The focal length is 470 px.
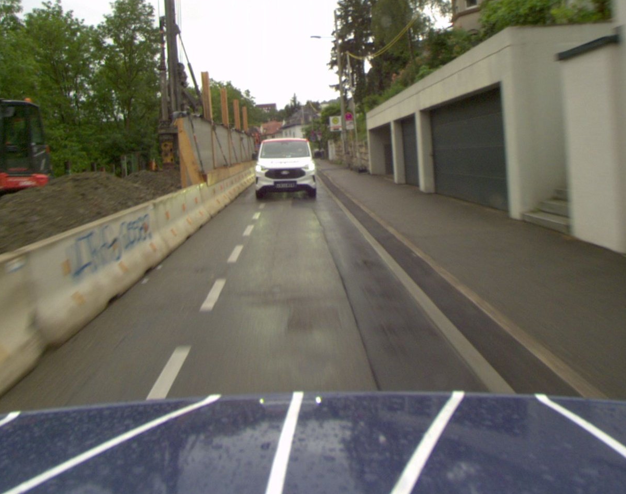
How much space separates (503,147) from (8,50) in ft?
59.5

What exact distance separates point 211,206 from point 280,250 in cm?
445

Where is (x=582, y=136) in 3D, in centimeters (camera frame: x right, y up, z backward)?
(324, 134, -567)

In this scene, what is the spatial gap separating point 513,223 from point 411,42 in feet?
78.1

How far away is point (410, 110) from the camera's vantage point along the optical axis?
13.6 m

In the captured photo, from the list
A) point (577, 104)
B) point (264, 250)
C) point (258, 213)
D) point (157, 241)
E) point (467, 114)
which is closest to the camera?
point (577, 104)

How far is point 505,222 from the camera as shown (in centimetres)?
874

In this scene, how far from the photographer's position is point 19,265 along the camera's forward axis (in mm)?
4788

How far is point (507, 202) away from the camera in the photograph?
797 cm

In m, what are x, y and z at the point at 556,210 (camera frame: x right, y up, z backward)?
(3.80, 0.61, -7.59)

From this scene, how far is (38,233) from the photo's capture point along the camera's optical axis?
5.99 m

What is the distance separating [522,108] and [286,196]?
31.7 feet

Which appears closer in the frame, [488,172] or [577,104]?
[577,104]

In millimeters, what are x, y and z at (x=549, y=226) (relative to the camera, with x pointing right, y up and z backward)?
(3568, 336, -7358)

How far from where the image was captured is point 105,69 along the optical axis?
41.6 metres

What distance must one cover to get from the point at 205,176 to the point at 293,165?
9.07 ft

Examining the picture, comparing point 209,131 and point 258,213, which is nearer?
point 258,213

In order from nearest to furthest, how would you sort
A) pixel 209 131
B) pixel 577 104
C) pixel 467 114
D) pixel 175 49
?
pixel 577 104 < pixel 467 114 < pixel 209 131 < pixel 175 49

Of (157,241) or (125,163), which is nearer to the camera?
(157,241)

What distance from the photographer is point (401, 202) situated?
12743 mm

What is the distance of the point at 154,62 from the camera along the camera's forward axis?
120 feet

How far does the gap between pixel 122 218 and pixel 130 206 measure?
806 mm

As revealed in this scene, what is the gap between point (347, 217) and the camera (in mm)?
11227
